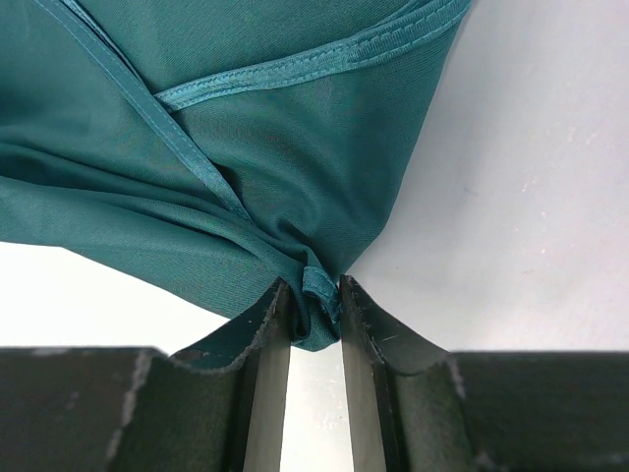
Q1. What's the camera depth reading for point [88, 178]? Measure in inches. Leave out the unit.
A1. 7.0

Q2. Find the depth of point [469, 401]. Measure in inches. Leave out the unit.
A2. 1.2

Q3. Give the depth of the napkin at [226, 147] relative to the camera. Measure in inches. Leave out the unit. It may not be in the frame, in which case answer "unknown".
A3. 6.0

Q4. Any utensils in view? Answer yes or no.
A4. No.

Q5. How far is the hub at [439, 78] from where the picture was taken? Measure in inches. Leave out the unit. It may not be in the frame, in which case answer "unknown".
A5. unknown

